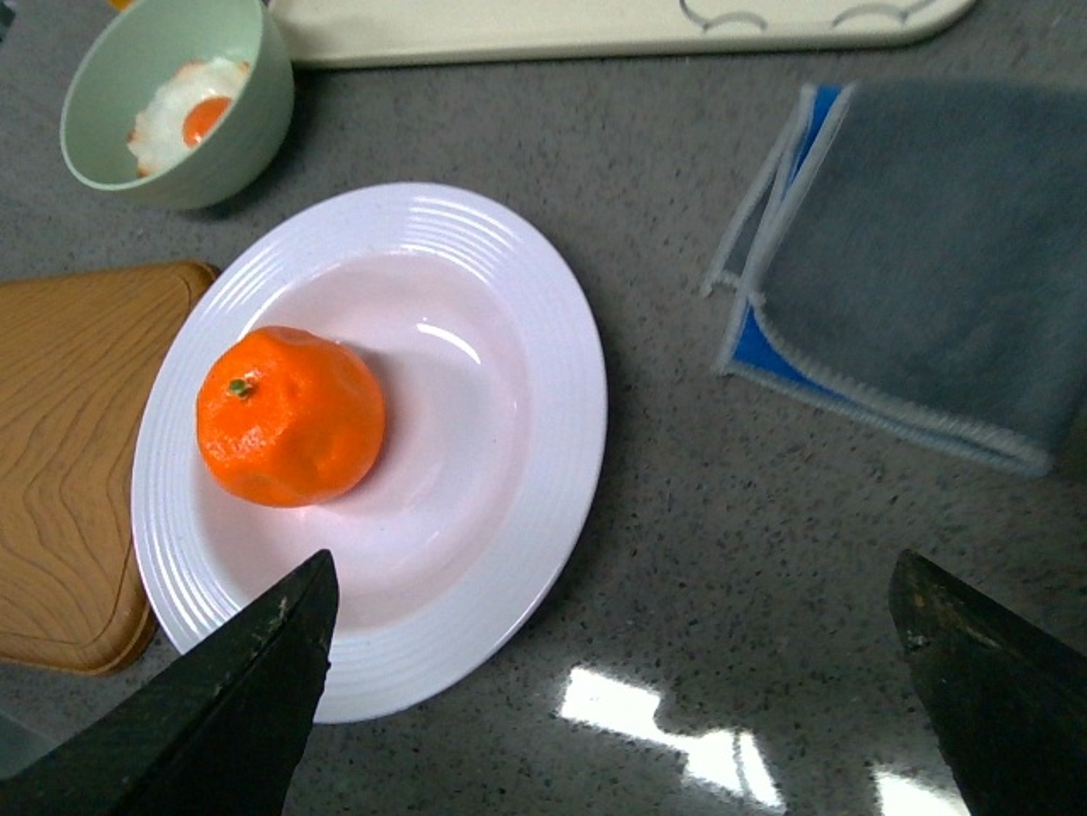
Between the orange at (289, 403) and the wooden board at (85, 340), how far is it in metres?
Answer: Looks like 0.208 metres.
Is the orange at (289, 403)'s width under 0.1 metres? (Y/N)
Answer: Y
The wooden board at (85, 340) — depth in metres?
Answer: That's 0.375 metres.
